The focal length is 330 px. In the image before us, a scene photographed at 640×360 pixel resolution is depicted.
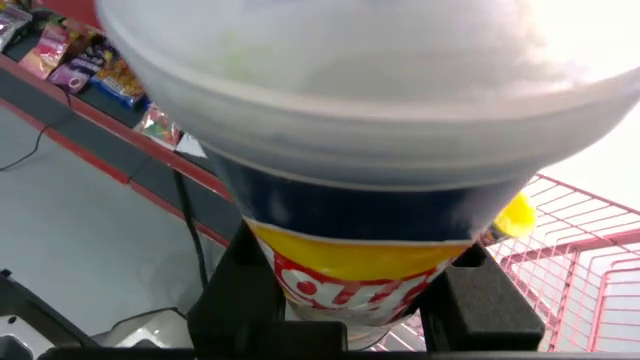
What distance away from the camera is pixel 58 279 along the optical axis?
1142 millimetres

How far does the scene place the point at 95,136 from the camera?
128.2 centimetres

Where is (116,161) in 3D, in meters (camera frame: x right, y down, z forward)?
(-0.764, -0.074, 1.235)

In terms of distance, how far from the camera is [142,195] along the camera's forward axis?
1237 millimetres

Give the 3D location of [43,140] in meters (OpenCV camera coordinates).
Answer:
(-1.143, -0.170, 1.357)

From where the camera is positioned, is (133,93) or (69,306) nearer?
(133,93)

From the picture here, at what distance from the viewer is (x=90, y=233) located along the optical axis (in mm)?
1211

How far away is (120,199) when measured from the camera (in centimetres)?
126.1

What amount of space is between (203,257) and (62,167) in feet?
2.38

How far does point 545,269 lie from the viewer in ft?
2.22

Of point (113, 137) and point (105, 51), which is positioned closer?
point (105, 51)

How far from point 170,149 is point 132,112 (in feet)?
0.53

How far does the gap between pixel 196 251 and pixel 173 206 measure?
17.9cm

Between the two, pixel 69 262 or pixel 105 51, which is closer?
pixel 105 51

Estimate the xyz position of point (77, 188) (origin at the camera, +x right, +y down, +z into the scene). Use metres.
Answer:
(-0.945, 0.028, 1.280)

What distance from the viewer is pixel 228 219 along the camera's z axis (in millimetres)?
1143

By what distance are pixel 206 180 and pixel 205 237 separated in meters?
0.46

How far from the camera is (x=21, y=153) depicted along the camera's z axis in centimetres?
132.7

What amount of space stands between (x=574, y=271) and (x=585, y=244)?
0.201 feet

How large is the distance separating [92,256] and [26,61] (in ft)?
2.17

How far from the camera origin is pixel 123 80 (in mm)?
855
